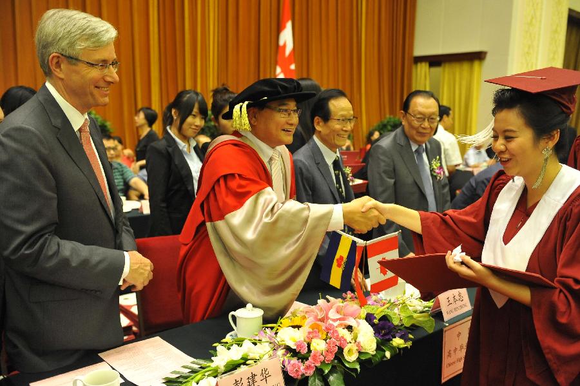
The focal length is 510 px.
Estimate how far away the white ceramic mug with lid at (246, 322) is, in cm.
162.2
